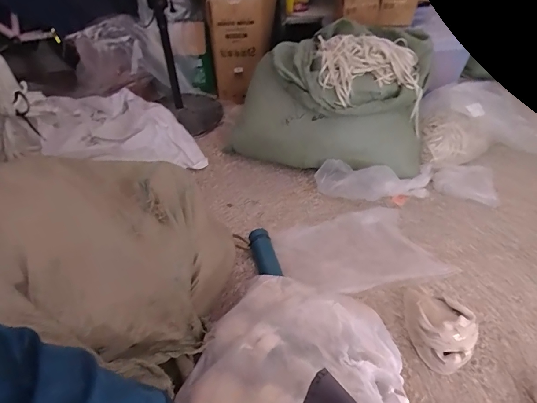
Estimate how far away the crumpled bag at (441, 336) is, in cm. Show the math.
Endpoints: (443, 296), (443, 374)
True size ≈ 18.9 cm
Size in pixels = 374 - 296 = 78 px
Focal length ≈ 340 px
Distance from the camera = focal length · true size / size in pixels = 340 · 18.9 / 78 = 82.4 cm
